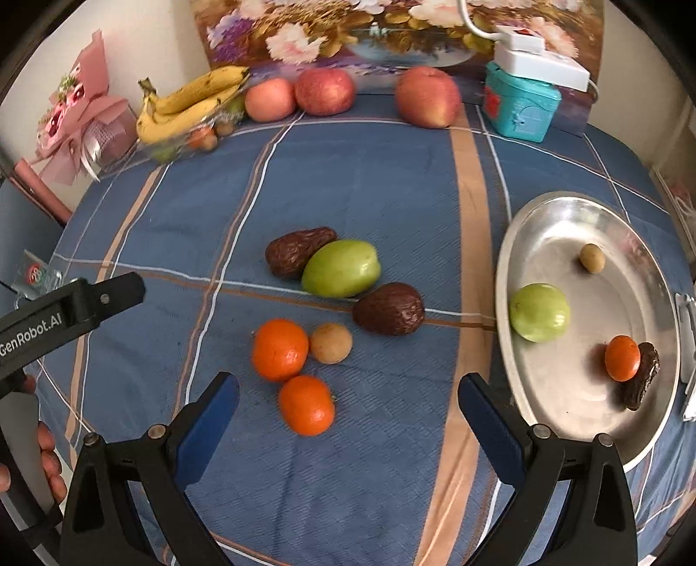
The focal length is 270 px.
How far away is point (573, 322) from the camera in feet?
0.490

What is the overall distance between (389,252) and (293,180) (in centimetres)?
11.9

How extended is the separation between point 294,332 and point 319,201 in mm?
121

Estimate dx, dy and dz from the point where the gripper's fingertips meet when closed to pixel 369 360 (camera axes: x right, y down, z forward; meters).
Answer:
(0.013, 0.002, 0.036)

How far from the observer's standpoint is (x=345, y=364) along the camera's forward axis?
0.166 meters

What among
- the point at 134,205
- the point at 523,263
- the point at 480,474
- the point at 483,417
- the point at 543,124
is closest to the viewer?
the point at 483,417

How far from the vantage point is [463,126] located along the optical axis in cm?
23.5

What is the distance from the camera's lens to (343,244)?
0.164 meters

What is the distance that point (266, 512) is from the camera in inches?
5.23

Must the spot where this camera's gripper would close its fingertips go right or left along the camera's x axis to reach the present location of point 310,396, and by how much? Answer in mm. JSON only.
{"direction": "left", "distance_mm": 21}

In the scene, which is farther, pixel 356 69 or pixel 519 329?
pixel 356 69

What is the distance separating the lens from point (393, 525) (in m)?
0.121

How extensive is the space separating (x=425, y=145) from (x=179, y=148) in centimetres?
32.5

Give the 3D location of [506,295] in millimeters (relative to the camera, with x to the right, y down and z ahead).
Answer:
(95, -2, 138)

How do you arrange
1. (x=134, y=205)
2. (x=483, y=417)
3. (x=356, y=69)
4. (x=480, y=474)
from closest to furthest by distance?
(x=483, y=417), (x=480, y=474), (x=356, y=69), (x=134, y=205)

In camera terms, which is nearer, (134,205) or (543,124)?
(543,124)

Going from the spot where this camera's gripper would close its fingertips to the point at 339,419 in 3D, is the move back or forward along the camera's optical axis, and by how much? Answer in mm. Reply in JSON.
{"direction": "forward", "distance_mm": 25}

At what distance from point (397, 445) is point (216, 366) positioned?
13.7cm

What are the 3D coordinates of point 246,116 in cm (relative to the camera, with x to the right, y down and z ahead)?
(-14.3, -25.9, 29.4)

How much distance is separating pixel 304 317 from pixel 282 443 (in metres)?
0.087

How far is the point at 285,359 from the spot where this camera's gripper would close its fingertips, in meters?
0.039

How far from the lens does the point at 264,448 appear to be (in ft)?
0.498

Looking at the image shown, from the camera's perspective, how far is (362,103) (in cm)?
27.8

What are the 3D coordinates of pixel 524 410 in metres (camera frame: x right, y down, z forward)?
(0.095, 0.059, 0.110)

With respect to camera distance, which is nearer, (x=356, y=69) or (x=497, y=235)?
(x=497, y=235)

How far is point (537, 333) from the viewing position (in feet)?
0.423

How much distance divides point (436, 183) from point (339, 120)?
15.1 centimetres
